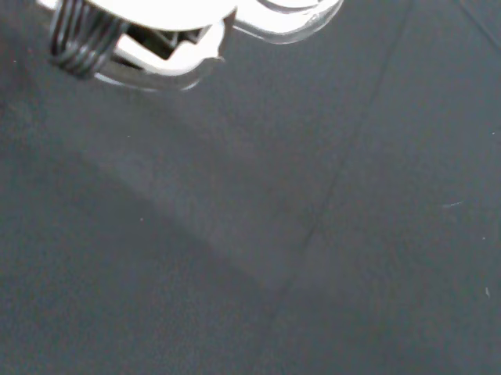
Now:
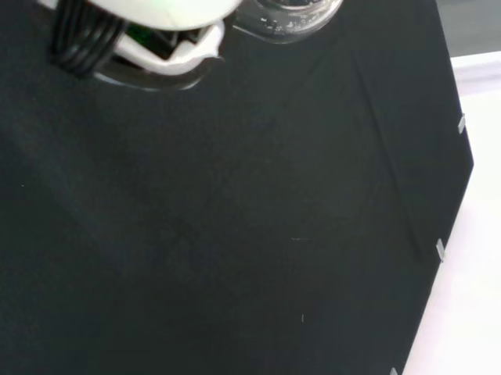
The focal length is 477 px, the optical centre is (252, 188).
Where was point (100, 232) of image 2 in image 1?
[219, 255]
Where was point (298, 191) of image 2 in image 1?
[426, 158]
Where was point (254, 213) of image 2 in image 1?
[380, 195]
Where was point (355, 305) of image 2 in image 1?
out of view
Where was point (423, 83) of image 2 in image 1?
out of view
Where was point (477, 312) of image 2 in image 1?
out of view
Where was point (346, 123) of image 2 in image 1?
[459, 69]
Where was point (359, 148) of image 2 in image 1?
[485, 90]
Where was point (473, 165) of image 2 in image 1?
out of view
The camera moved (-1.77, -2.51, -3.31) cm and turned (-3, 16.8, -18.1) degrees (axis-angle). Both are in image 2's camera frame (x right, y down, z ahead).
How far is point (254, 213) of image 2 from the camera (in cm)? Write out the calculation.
Match in image 1: (380, 195)
Lens distortion: small
With the camera's turn undone = (380, 195) rotated by (3, -16.8, 18.1) degrees = (235, 187)
Disparity in y = 187 - 213 = -26 px
Pixels from centre = 187 - 188 = -1 px
Depth = (focal length * move down - pixels from centre * move ahead) / disparity = (477 * (-2.51) - (-1) * (-3.31)) / (-26) = (-1197.27 - 3.31) / (-26) = -1200.58 / (-26) = 46.2 cm
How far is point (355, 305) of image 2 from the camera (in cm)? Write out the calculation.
Match in image 1: out of view, so can't triangulate
Depth ≈ 61.5 cm
